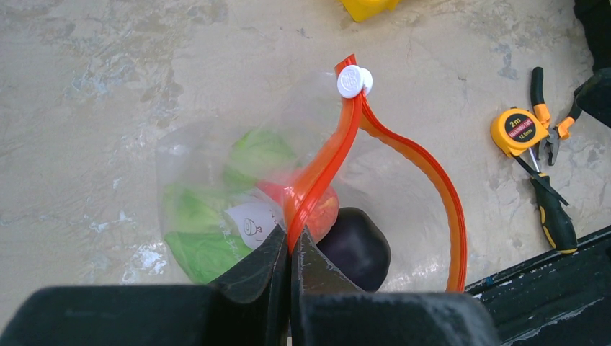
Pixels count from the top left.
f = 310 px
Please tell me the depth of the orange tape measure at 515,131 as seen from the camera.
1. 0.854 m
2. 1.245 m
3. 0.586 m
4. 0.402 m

4.

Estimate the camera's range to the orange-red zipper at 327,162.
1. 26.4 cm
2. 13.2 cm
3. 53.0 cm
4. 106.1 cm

2.

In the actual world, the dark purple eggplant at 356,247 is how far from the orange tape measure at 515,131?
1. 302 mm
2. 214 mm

1.

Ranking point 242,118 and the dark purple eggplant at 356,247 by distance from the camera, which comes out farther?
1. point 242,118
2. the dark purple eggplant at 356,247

1.

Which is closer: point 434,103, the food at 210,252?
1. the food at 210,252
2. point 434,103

1.

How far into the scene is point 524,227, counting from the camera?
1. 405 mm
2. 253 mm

1.

